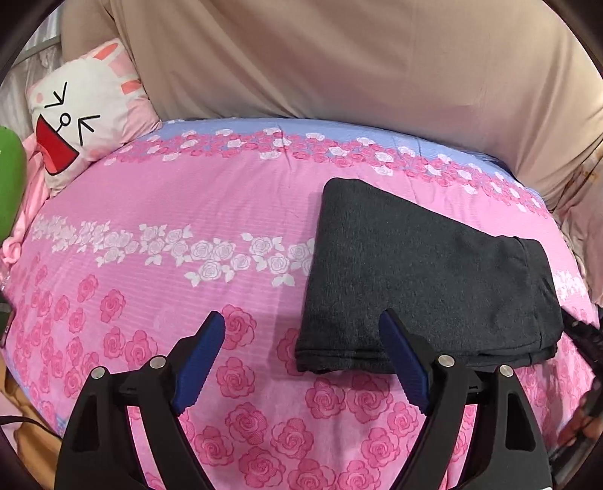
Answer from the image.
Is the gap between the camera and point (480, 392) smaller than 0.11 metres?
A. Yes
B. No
A.

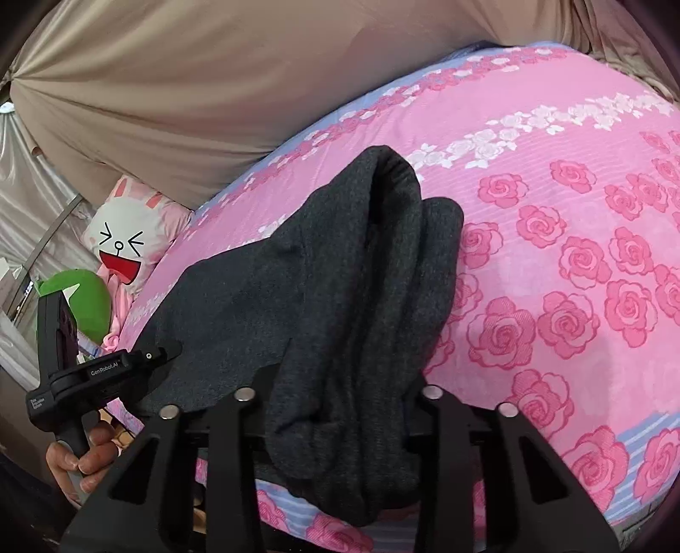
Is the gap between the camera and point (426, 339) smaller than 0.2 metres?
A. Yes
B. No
A.

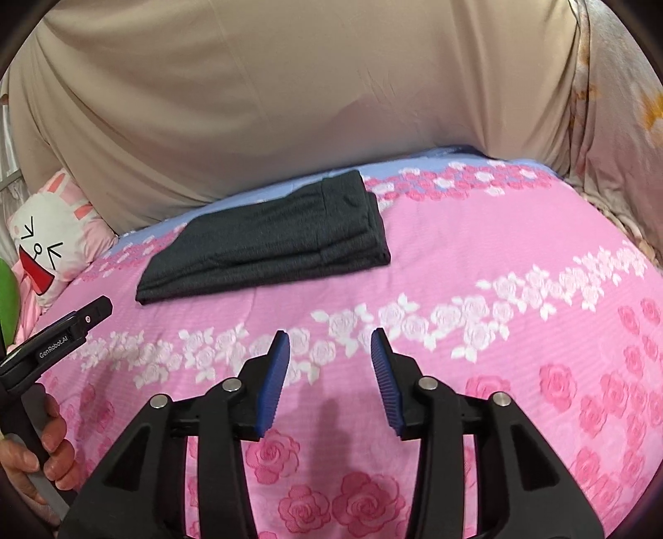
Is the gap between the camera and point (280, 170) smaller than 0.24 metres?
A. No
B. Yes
A.

